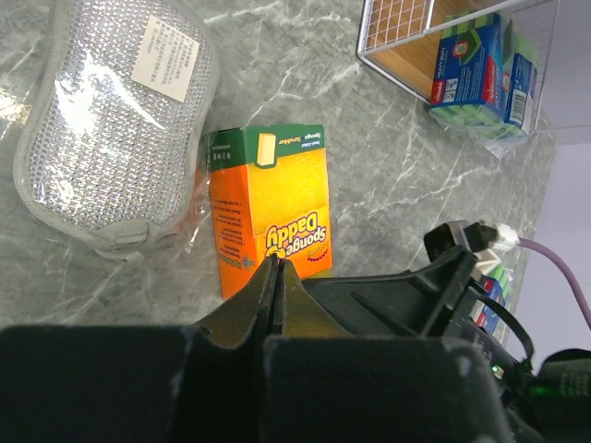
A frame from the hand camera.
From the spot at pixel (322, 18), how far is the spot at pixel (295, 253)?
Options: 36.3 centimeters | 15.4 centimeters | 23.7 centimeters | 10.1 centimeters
23.7 centimeters
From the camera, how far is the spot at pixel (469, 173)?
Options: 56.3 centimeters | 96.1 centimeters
56.3 centimeters
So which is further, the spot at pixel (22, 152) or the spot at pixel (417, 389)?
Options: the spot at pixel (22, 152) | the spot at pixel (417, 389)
the spot at pixel (22, 152)
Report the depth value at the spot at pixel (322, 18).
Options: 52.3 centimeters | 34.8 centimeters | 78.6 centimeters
34.8 centimeters
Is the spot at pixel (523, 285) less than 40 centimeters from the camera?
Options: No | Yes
No
